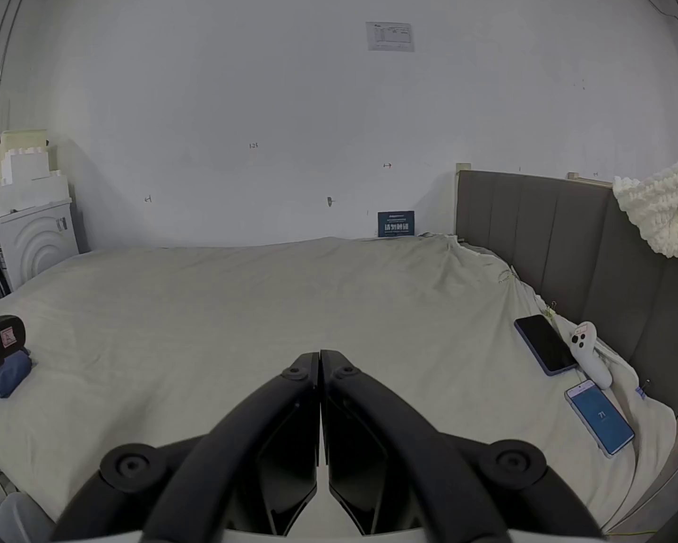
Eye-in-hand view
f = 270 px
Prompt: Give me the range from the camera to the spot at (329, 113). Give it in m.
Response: 1.050 m from the camera.

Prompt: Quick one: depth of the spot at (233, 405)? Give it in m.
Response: Depth: 0.373 m.

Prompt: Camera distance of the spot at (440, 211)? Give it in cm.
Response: Depth: 122.3 cm.

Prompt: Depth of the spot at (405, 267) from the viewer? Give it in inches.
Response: Roughly 32.9 in from the viewpoint.

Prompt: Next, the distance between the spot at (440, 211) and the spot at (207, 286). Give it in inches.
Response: They're about 41.9 in apart.

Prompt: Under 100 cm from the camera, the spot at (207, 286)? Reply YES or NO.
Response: YES

